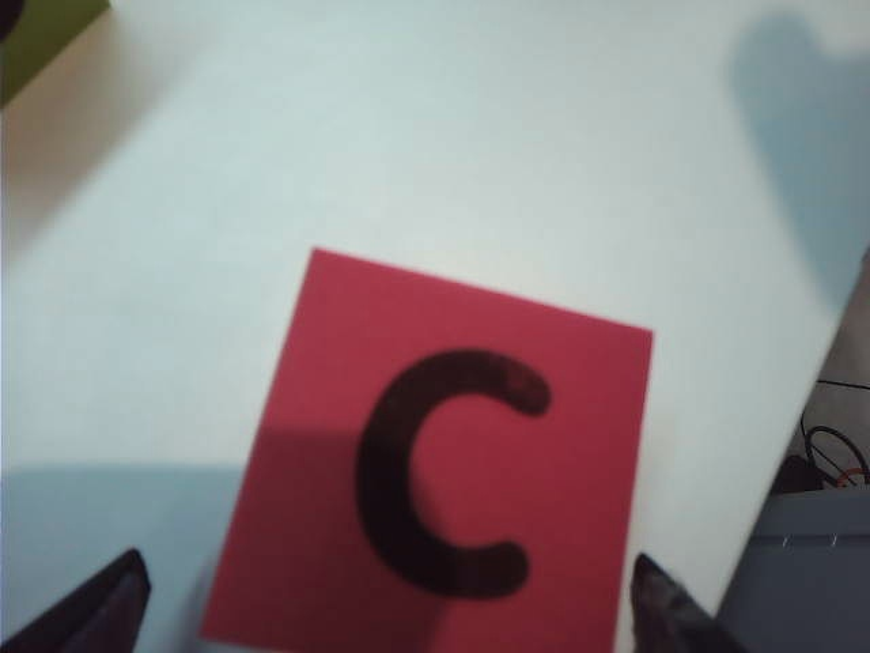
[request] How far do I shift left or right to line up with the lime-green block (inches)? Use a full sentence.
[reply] To be in line with the lime-green block, the fingertips should slide 3.0 inches to the left.
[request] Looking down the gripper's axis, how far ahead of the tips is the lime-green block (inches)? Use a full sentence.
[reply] The axial distance from the jaws to the lime-green block is 3.2 inches.
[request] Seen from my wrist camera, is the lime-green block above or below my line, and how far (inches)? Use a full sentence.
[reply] In the wrist camera image, the vertical offset of the lime-green block from the gripper's pointing line is 2.9 inches up.
